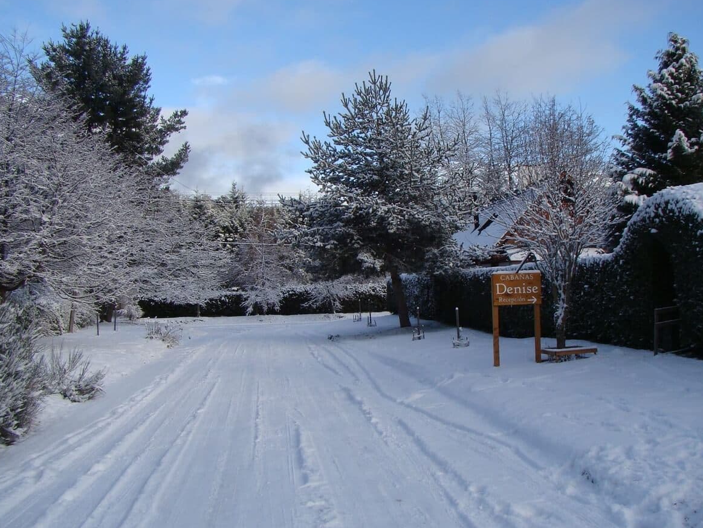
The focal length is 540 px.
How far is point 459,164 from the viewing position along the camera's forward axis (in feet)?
108

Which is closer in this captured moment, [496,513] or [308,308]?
[496,513]

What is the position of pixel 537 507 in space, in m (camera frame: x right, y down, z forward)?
(1.45, 1.91, 4.15)

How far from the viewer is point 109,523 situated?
434 centimetres

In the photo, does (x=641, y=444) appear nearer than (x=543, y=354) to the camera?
Yes

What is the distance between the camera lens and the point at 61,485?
5.29 meters

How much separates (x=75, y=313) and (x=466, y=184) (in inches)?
658

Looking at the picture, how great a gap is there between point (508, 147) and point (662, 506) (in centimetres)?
2721

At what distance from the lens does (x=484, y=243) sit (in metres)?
23.3

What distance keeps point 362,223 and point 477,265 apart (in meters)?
6.22

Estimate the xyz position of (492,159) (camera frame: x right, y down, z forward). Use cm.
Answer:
(797, -584, 3026)

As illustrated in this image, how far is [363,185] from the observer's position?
19319 mm

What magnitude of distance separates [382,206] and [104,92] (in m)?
15.2

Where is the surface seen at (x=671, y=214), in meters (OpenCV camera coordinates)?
(5.46, -0.85, 9.01)

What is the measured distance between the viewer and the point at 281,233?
2098cm

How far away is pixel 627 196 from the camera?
18.2 metres

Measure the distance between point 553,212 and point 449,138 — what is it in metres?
26.0

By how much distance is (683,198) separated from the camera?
29.1 feet

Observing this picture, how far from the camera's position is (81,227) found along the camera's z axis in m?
14.6

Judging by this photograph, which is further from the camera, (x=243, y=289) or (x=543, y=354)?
(x=243, y=289)

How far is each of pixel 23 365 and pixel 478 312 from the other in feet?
44.7

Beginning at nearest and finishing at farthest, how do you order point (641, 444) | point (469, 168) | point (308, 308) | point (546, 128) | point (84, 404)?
point (641, 444)
point (84, 404)
point (546, 128)
point (469, 168)
point (308, 308)

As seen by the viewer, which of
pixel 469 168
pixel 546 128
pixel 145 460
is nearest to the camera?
pixel 145 460
